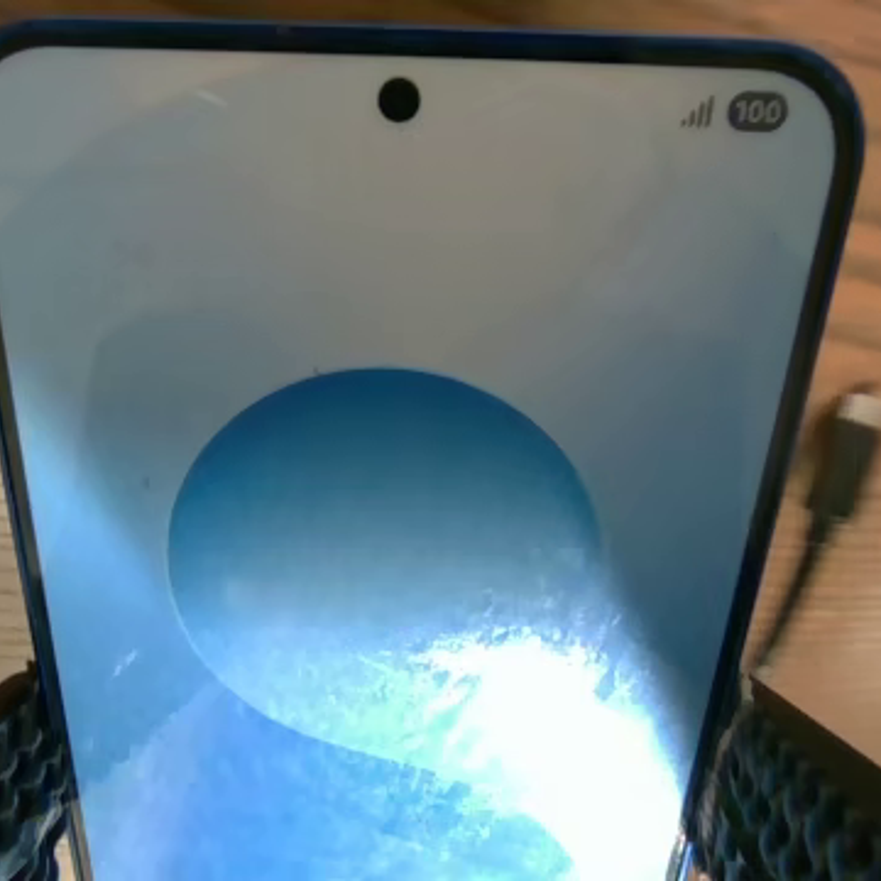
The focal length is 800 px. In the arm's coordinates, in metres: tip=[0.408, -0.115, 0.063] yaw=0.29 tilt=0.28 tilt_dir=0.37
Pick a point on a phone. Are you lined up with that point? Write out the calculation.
Phone: pixel (402, 272)
Where the gripper would land: (382, 722)
Gap right in the picture ≈ 0.000 m
Gap up in the picture ≈ 0.055 m
Picture right, in the arm's axes = (cos(yaw), sin(yaw)) = (cos(0.29), sin(0.29)) = (0.958, 0.286)
Picture up, in the arm's axes = (-sin(yaw), cos(yaw)) = (-0.286, 0.958)
Move = gap right × picture right + gap up × picture up = 0.000 × (0.958, 0.286) + 0.055 × (-0.286, 0.958) = (-0.016, 0.053) m
Goal = tip + move = (0.408, -0.115) + (-0.016, 0.053) = (0.392, -0.062) m
Distance to move = √((-0.016)² + 0.053²) = 0.055 m
Lined up (within 0.02 m)? 0.055 ≥ 0.02, so no
